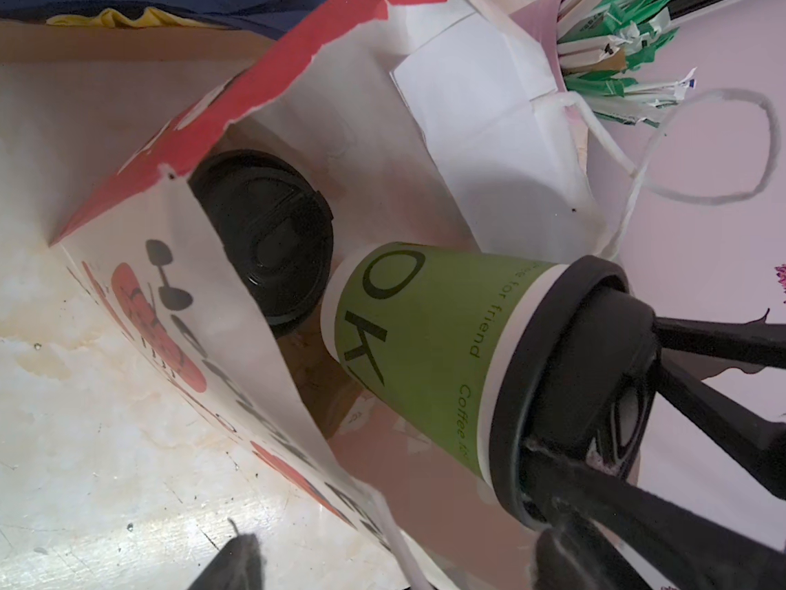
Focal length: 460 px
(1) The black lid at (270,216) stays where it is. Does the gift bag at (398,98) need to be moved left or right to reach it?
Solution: Left.
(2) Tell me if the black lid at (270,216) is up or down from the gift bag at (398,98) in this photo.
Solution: Down.
